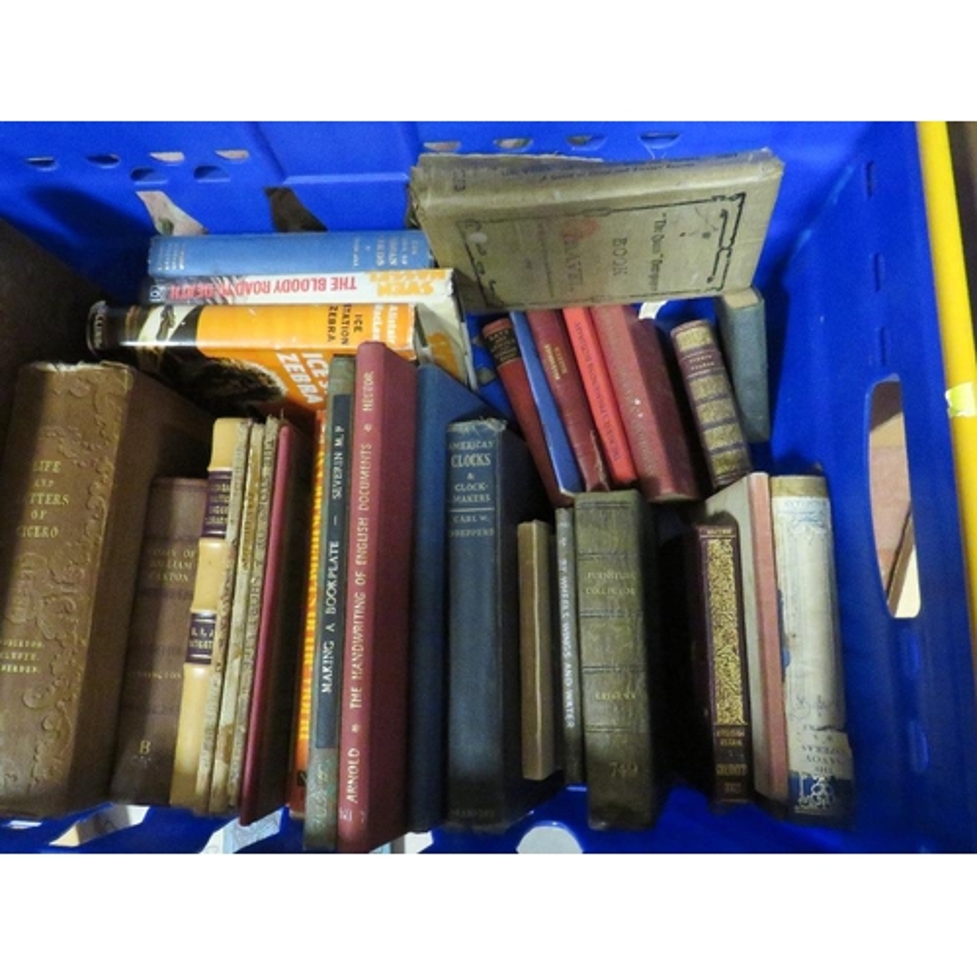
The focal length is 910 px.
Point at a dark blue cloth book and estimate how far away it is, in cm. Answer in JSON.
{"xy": [430, 591], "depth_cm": 49.9}
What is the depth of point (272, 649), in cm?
51.2
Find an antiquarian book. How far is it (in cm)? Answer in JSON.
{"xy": [378, 604], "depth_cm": 46.2}
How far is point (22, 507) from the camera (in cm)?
50.2
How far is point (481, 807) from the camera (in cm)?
47.8
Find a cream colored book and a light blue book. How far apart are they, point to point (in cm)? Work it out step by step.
Cream colored book: at (210, 598), depth ≈ 52.1 cm
Light blue book: at (548, 409), depth ≈ 57.9 cm
Difference in the image plane ≈ 22.8 cm
Depth difference = 57.9 − 52.1 = 5.8 cm
Straight-line distance = √(difference in the image plane² + depth difference²) = √(22.8² + 5.8²) = 23.5 cm
